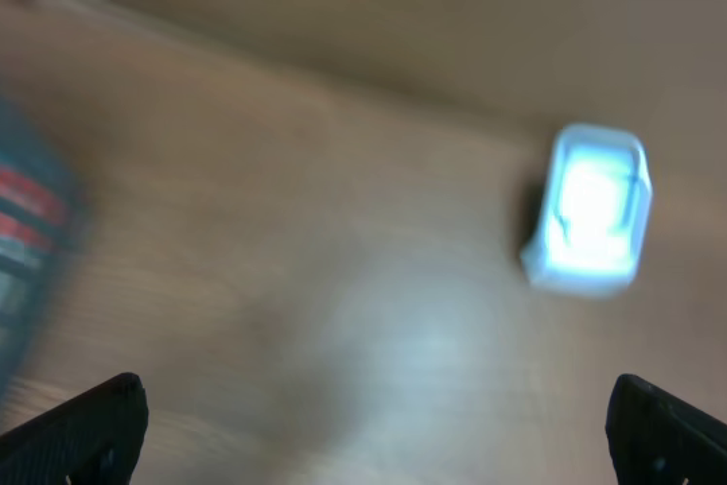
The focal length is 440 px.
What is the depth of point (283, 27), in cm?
46.1
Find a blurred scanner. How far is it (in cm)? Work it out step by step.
Position in the image: (589, 209)
Edges: (573, 292), (606, 127)
Size in the image = sqrt((606 - 573)^2 + (292 - 127)^2) = 168 px
Actual size: about 17.0 cm
Depth = focal length * actual size / size in the image = 440 * 17.0 / 168 = 44.5 cm
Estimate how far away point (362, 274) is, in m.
0.443
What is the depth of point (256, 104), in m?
0.483
